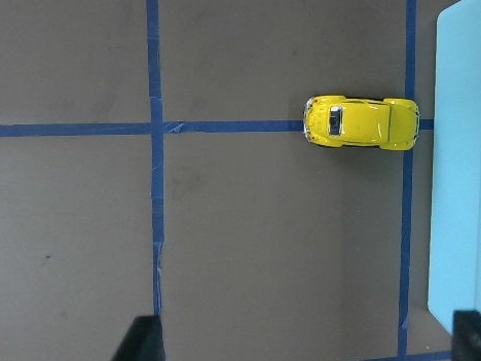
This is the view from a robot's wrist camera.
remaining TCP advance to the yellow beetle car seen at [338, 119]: 10.1 inches
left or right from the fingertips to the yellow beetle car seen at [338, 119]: right
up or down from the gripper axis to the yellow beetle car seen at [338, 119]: up
